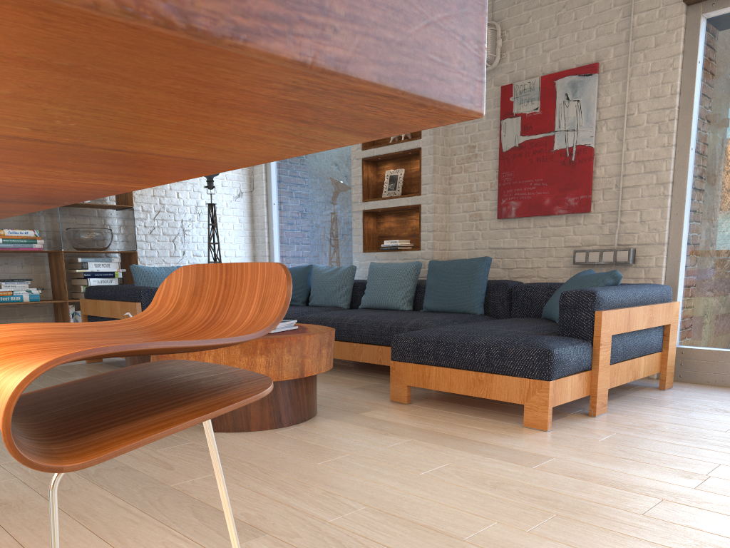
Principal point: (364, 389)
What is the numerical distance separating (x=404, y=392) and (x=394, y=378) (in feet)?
0.34

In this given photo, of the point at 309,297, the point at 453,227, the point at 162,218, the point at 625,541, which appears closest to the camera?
the point at 625,541

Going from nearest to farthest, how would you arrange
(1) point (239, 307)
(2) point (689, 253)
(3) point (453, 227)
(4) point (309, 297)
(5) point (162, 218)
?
(1) point (239, 307)
(2) point (689, 253)
(3) point (453, 227)
(4) point (309, 297)
(5) point (162, 218)

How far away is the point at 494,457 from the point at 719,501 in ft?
2.64

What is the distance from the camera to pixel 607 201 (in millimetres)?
4204

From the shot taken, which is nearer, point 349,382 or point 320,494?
point 320,494

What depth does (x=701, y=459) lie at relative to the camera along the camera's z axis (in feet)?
8.06

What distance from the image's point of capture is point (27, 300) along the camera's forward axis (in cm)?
519

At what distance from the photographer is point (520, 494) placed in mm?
2102

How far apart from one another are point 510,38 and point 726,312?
248 centimetres

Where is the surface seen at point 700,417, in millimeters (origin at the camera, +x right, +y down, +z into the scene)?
(1690, 136, 3132)

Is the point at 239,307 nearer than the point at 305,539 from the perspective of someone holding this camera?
Yes

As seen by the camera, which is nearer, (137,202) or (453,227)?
(453,227)

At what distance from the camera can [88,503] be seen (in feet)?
6.78

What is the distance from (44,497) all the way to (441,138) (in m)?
4.08

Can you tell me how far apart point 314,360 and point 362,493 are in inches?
41.3

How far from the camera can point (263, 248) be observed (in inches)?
275

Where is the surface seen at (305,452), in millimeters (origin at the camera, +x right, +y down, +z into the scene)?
(-249, 263, 2604)

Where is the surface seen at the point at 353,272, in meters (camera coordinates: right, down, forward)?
(-0.10, -1.01, 5.35)

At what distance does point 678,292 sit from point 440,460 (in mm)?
2468

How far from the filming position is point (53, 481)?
2.09 ft

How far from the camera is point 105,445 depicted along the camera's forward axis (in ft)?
2.15

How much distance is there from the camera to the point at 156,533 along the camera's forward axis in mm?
1824
